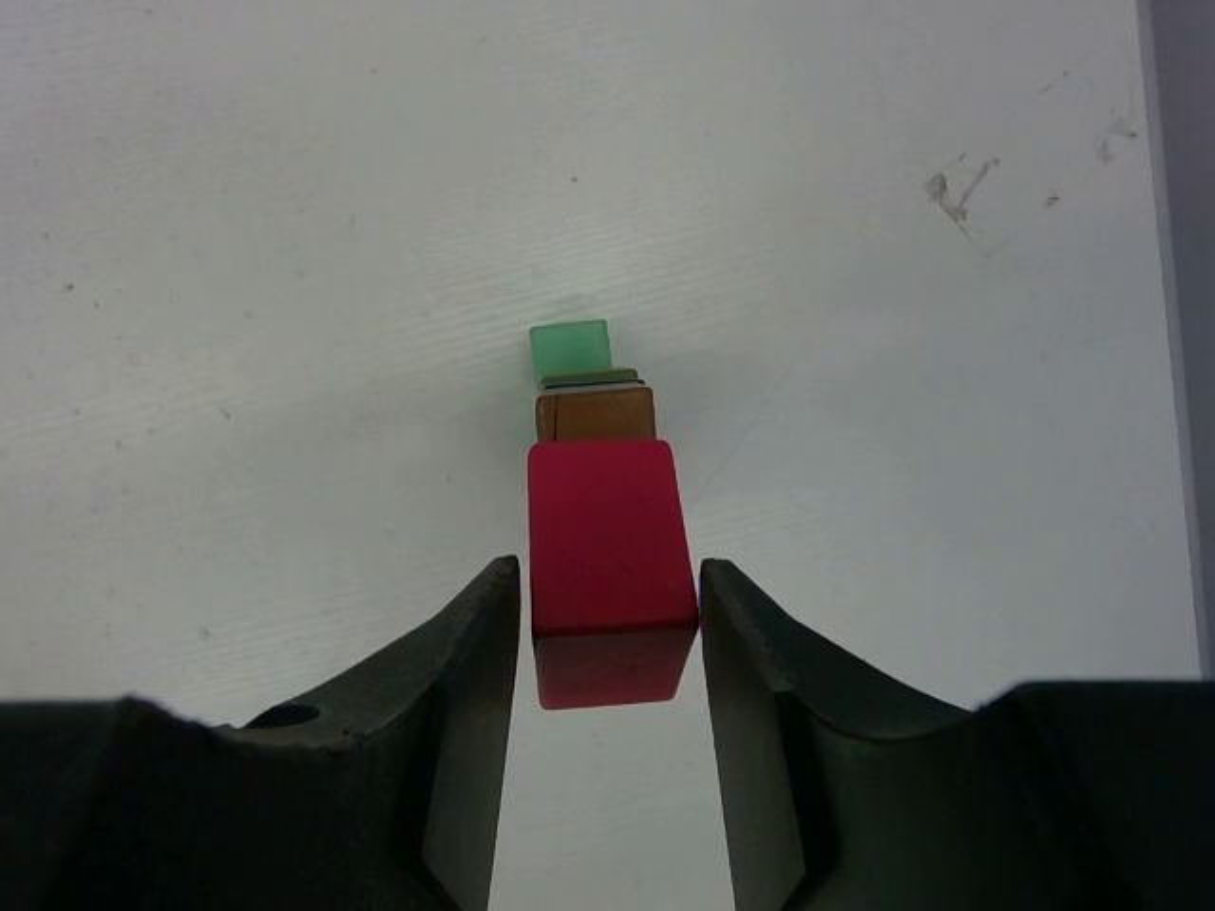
Could you estimate how far the brown block at <617, 412> is from the camera? Tell me briefly.
185 mm.
What's the minimum gripper opening that fits around the red block at <614, 593>? Tell me briefly.
29 mm
What size is the red block at <614, 593> along its longest edge? Tell me briefly.
It's 58 mm long.
Estimate the camera's range to the green block at <562, 346>. Tell me briefly.
It's roughly 284 mm from the lens.
From this vantage point, how far off is the red block at <614, 593>? Tell me briefly.
Estimated at 137 mm.
